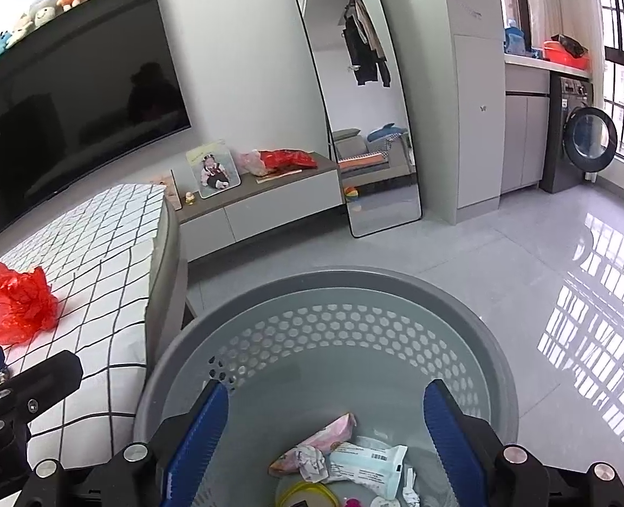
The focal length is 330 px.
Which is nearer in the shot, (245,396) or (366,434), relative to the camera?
(245,396)

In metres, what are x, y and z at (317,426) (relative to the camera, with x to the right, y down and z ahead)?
(0.006, 0.218, 0.383)

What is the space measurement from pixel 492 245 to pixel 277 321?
4.673 ft

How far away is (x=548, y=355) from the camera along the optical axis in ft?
2.869

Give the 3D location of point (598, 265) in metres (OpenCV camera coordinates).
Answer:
(1.385, -0.014, 1.181)

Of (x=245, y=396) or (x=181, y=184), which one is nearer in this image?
(x=245, y=396)

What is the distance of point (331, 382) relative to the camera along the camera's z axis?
35.4 cm

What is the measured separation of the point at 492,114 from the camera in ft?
4.460

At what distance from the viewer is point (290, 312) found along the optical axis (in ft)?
1.033

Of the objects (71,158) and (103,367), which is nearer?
(103,367)

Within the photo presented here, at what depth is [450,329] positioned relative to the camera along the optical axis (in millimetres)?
237

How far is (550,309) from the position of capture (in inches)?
40.90

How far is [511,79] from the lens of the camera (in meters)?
1.360

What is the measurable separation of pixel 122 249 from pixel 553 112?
2.230m

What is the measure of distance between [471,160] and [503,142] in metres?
0.257

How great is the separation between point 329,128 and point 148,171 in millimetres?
850

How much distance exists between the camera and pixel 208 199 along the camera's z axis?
4.768ft
